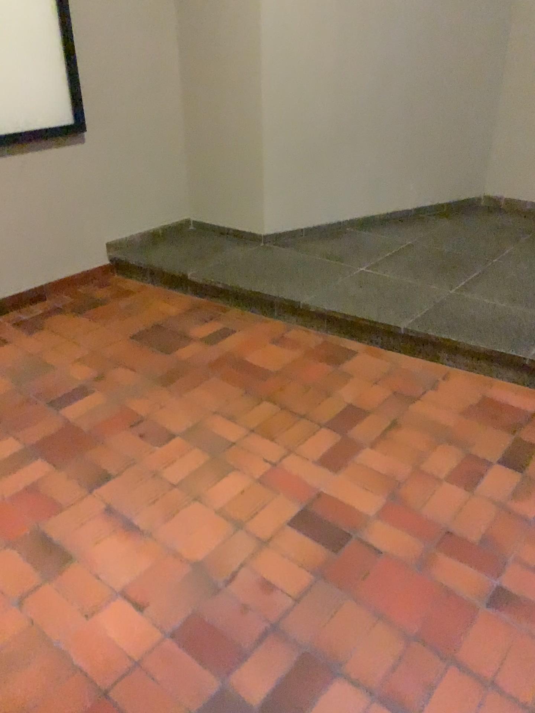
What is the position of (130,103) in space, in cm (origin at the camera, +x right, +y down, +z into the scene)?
(-80, -146, 351)

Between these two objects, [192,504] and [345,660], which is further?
[192,504]

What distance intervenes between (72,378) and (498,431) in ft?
6.02

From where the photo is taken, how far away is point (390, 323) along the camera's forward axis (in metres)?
2.84

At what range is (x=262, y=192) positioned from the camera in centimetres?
372

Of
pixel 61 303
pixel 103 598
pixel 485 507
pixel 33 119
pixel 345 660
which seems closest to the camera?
pixel 345 660

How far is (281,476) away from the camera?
6.93 feet

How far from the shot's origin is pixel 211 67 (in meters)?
3.56

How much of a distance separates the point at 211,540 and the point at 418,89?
3.30 meters

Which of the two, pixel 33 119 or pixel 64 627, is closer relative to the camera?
pixel 64 627

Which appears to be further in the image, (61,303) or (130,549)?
(61,303)

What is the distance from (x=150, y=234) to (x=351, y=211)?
54.0 inches

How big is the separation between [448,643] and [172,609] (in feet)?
2.41

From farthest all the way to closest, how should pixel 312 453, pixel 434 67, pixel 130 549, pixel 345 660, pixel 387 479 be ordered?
pixel 434 67, pixel 312 453, pixel 387 479, pixel 130 549, pixel 345 660

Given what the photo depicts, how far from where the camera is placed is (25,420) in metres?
2.40

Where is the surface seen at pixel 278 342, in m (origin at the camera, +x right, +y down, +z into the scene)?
(0.06, -0.03, 2.95)

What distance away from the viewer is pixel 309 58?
346cm

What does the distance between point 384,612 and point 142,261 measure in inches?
105

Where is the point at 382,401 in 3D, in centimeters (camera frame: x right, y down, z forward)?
(49, 22, 250)

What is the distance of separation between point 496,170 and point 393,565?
356 centimetres

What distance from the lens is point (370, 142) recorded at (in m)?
3.90

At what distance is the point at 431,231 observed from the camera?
399cm

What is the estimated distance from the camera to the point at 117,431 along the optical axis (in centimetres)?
234
